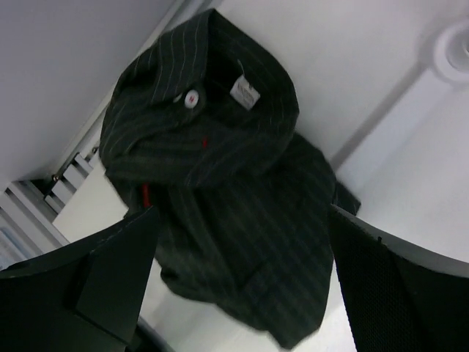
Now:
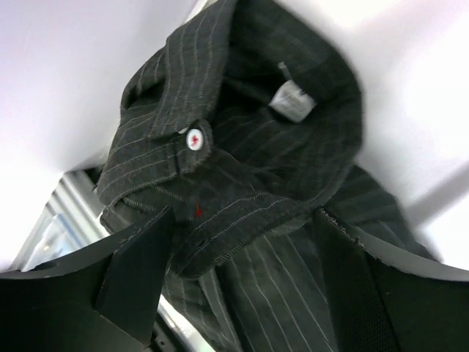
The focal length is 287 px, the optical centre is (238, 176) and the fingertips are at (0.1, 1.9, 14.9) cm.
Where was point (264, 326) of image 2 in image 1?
[242, 248]
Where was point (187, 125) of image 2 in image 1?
[185, 89]
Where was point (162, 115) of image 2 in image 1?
[160, 87]
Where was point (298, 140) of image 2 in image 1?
[252, 115]
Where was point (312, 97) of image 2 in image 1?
[257, 91]
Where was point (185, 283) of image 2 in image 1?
[173, 230]
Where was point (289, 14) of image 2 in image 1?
[240, 31]
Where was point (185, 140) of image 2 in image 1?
[184, 100]
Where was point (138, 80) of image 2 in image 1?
[135, 66]
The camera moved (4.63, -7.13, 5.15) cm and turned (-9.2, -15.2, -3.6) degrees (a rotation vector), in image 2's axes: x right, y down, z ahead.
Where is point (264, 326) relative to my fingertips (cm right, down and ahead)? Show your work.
Match in image 1: (242, 248)
Lens distortion: small
With the camera's turn undone = (242, 248) rotated by (9.2, 15.2, 3.6) degrees = (316, 205)
Disparity in y = 205 - 326 = -121 px
Pixels from centre = 205 - 176 = 29 px
Depth = (focal length * move down - pixels from centre * move ahead) / disparity = (287 * (-7.13) - 29 * 5.15) / (-121) = (-2046.31 - 149.35) / (-121) = -2195.66 / (-121) = 18.1 cm
Right of the camera = (x - centre x) * depth / focal length = (264 - 238) * 18.1 / 287 = 1.6 cm
Down from the camera = (y - centre y) * depth / focal length = (326 - 176) * 18.1 / 287 = 9.5 cm
From the fingertips = (right, down, depth) - fingertips = (1.6, 9.5, 18.1) - (0.1, 1.9, 14.9) = (1.5, 7.6, 3.2) cm
Would closing now pinch that exact spot? no
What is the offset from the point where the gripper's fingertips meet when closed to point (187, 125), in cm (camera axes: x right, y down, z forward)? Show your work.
Match in image 1: (185, 89)
Lens distortion: small
With the camera's turn undone = (185, 89) rotated by (9.2, 15.2, 3.6) degrees = (268, 36)
Disparity in y = 36 - 125 = -89 px
Pixels from centre = 36 - 176 = -140 px
Depth = (focal length * move down - pixels from centre * move ahead) / disparity = (287 * (-7.13) - (-140) * 5.15) / (-89) = (-2046.31 - (-721)) / (-89) = -1325.31 / (-89) = 14.9 cm
Right of the camera = (x - centre x) * depth / focal length = (187 - 238) * 14.9 / 287 = -2.6 cm
Down from the camera = (y - centre y) * depth / focal length = (125 - 176) * 14.9 / 287 = -2.6 cm
From the fingertips = (right, down, depth) - fingertips = (-2.6, -2.6, 14.9) - (0.1, 1.9, 14.9) = (-2.7, -4.5, 0.0) cm
Would closing now pinch that exact spot? no
